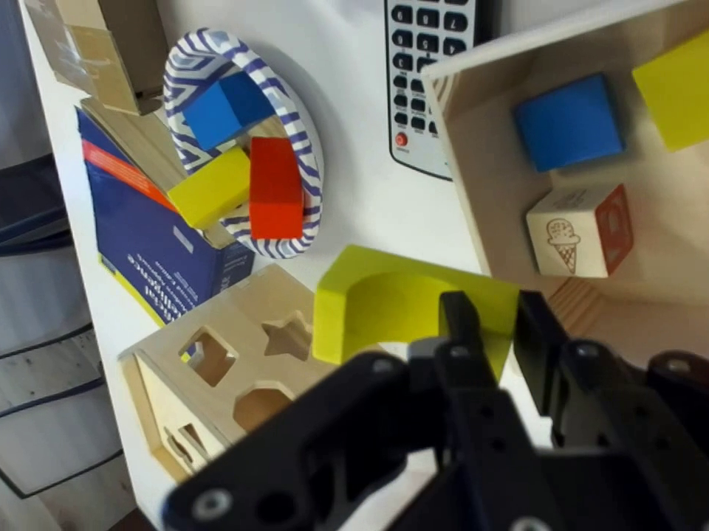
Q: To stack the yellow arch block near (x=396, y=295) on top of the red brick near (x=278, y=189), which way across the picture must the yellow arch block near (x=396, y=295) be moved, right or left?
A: Left.
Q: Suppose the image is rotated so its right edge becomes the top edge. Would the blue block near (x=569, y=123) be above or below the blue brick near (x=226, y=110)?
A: Above.
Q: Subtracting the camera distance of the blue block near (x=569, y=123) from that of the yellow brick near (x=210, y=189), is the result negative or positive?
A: Positive.
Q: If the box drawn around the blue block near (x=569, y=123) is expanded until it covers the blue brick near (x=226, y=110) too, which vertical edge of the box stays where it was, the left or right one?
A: Right.
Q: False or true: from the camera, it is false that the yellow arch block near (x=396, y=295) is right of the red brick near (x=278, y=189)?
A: False.
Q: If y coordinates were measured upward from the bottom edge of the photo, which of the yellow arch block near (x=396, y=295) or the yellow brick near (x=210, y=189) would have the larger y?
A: The yellow brick.
